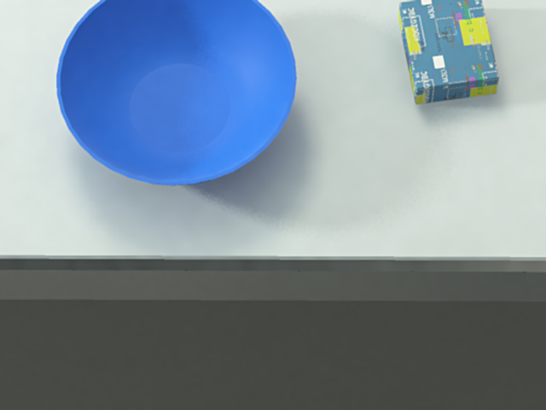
Please report the distance between the lens and the box at (448, 49). I need it in m. Digits only. 1.68
What is the depth value of the spot at (337, 89), in m? Digits only. 1.69
Please determine how far apart the bowl at (176, 86) and the box at (448, 49) are. I need it in m. Digits only. 0.22
